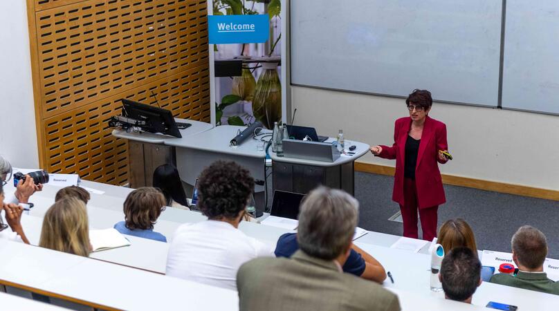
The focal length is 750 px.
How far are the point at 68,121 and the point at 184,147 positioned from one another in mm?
1057

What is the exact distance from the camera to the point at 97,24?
6.95 meters

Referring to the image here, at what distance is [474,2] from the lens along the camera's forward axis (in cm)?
707

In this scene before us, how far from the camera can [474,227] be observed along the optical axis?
6496 millimetres

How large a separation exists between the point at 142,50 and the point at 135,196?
400 centimetres

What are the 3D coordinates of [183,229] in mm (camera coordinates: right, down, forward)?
(-351, 270, 2746)

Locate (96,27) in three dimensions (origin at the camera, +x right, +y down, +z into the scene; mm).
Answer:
(-1697, -1184, 6945)

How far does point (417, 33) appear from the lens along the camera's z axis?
7.48 metres

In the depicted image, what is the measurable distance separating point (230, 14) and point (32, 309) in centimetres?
603

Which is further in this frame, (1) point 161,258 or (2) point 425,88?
(2) point 425,88

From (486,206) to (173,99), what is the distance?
137 inches

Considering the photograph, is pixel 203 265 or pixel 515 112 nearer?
pixel 203 265

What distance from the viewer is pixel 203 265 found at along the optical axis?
2689 millimetres

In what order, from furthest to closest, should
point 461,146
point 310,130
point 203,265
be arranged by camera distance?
point 461,146 → point 310,130 → point 203,265

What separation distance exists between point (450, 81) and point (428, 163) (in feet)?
7.02

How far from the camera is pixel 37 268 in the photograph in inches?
115

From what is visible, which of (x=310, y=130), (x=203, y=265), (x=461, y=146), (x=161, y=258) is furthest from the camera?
(x=461, y=146)

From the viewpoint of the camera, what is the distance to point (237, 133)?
689 centimetres

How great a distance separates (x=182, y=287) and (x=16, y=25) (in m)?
4.17

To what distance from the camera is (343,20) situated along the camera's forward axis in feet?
25.8

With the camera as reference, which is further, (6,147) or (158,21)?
(158,21)

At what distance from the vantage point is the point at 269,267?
1.98 m

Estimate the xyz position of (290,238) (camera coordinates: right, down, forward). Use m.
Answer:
(0.04, 0.32, 2.87)
